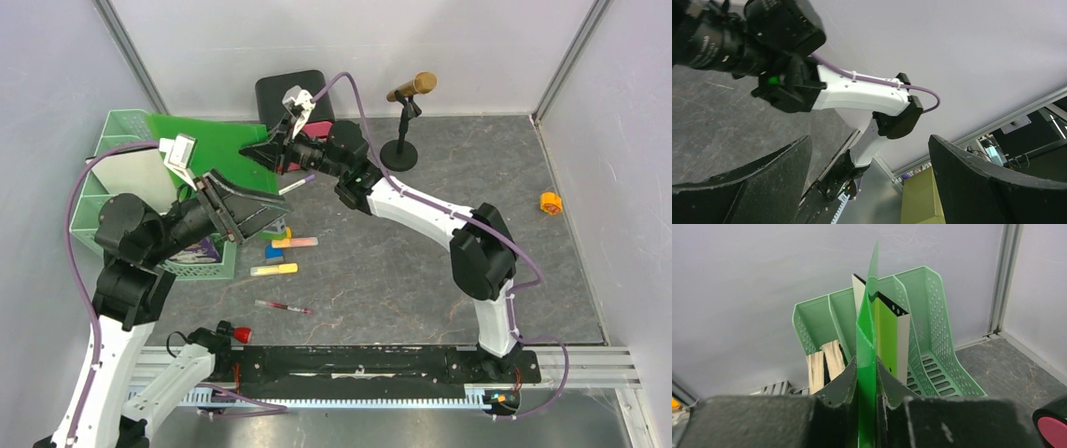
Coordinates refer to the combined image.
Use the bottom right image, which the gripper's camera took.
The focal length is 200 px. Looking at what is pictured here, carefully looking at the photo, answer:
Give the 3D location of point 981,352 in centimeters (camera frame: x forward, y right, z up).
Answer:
(58.6, 33.1, -4.8)

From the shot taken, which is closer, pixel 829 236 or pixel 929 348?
pixel 829 236

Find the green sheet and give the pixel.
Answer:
(867,341)

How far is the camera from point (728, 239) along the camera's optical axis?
427mm

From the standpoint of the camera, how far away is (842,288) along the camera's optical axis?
52.9 cm

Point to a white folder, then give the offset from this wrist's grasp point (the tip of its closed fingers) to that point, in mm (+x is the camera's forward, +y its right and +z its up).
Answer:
(902,341), offset (137, 50, 11)

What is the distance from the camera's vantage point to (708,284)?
1.545ft

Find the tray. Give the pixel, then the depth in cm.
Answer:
(937, 346), 56.0 cm

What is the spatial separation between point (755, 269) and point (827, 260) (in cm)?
17.0

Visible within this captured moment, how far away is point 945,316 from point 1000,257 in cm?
26.9

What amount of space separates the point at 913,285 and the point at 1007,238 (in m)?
0.273

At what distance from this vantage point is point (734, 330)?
0.545 meters

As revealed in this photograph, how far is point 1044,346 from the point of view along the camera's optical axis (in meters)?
0.523

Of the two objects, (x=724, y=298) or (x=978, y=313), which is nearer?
(x=724, y=298)

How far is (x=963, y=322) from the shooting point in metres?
0.660

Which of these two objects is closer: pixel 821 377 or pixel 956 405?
pixel 956 405

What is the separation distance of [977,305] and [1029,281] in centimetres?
14.6

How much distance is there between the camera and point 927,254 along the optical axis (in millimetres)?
515

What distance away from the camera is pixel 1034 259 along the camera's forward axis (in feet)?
1.582

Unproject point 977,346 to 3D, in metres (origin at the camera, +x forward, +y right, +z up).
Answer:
(0.610, 0.331, -0.030)
